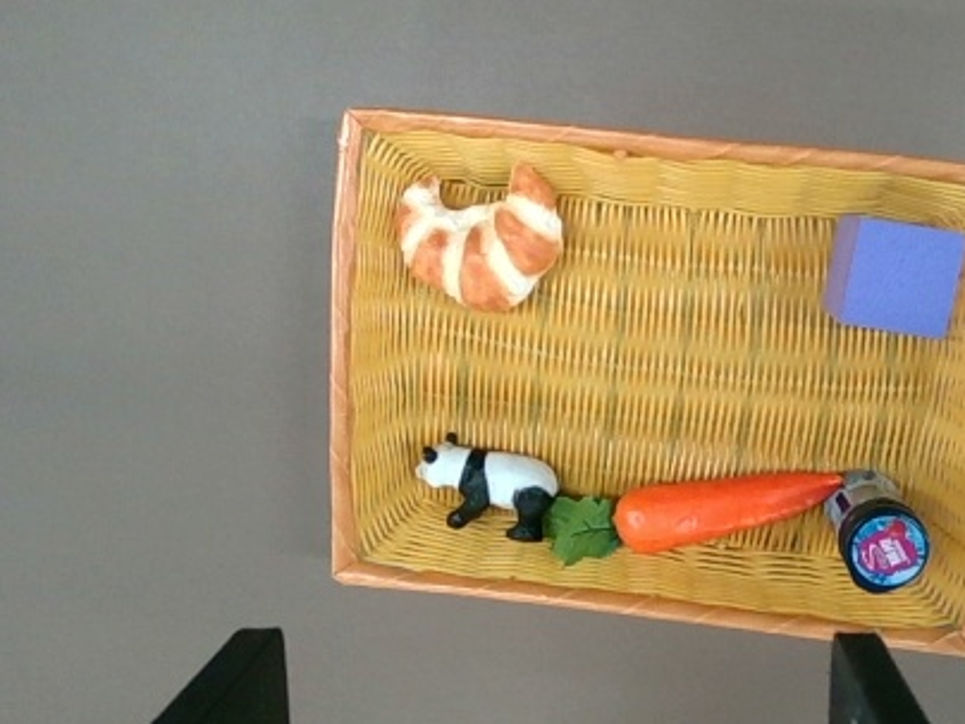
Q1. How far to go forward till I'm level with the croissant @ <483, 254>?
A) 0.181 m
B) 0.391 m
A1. B) 0.391 m

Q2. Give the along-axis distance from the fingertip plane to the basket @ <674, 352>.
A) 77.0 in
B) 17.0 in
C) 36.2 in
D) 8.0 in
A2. B) 17.0 in

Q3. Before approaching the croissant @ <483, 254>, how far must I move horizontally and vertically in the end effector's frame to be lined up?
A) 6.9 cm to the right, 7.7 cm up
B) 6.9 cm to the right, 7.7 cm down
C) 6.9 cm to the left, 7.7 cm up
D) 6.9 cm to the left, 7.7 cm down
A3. C) 6.9 cm to the left, 7.7 cm up

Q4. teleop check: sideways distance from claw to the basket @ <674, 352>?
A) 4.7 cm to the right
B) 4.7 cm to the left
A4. A) 4.7 cm to the right

